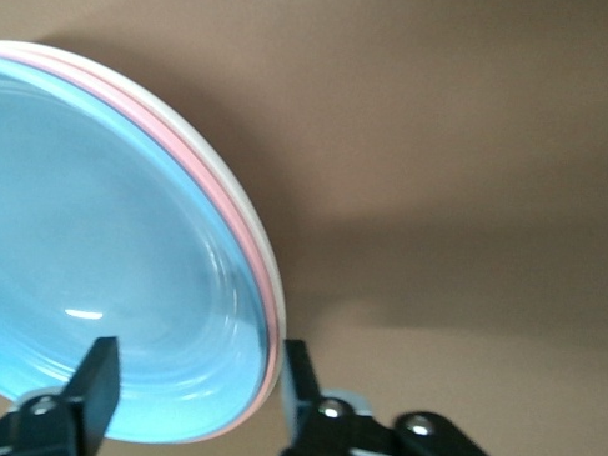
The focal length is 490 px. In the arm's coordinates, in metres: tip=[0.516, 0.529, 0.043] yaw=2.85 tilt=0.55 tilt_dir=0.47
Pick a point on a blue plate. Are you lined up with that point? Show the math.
Blue plate: at (21, 239)
Going straight down, the gripper lands at: (231, 319)
Gap right in the image ≈ -0.097 m
Gap up in the image ≈ 0.014 m
Image right, in the arm's axes = (cos(yaw), sin(yaw)) = (cos(2.85), sin(2.85)) = (-0.958, 0.287)
Image up, in the arm's axes = (-sin(yaw), cos(yaw)) = (-0.287, -0.958)
Move = gap right × image right + gap up × image up = -0.097 × (-0.958, 0.287) + 0.014 × (-0.287, -0.958) = (0.089, -0.041) m
Goal = tip + move = (0.516, 0.529) + (0.089, -0.041) = (0.605, 0.488) m
Length of the move = √(0.089² + (-0.041)²) = 0.098 m
Lined up (within 0.02 m)? 0.098 ≥ 0.02, so no
